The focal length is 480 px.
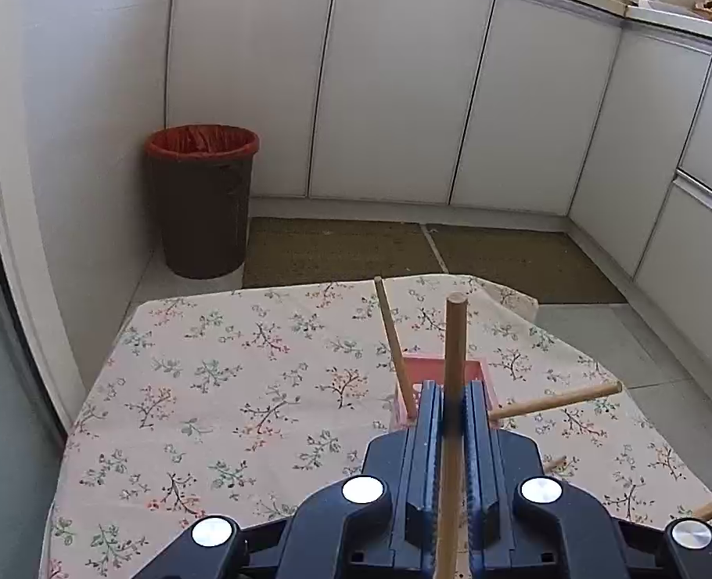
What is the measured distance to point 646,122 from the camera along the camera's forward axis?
3.290 feet

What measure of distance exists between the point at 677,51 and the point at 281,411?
1.145 metres

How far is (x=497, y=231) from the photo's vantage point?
1.411 metres

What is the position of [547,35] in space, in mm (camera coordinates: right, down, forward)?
(473, -670, 1068)

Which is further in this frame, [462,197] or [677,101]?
[462,197]

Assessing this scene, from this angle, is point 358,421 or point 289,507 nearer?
point 289,507

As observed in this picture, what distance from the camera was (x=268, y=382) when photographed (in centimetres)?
48.3

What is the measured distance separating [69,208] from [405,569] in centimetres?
75.1

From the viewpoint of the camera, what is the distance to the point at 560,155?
1.275 m

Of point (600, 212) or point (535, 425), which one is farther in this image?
point (600, 212)

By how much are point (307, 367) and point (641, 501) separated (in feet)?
1.196

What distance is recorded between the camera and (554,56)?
1104 mm

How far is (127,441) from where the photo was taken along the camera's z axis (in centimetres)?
39.9

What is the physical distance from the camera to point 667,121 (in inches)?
36.63

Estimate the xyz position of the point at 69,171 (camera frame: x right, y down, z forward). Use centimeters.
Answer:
(-44.5, -17.0, 62.5)

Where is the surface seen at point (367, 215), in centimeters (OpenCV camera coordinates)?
(3.0, -20.7, 135.7)

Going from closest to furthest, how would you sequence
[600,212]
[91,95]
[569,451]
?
[569,451] → [91,95] → [600,212]

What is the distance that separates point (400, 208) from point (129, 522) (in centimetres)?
114.5

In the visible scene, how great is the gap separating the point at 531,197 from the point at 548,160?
0.412 feet

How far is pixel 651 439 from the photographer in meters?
0.436

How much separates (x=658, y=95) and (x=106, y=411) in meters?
1.260

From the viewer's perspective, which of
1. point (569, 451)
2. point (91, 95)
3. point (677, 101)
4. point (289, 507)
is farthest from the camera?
point (677, 101)

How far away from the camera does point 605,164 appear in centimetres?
119.5
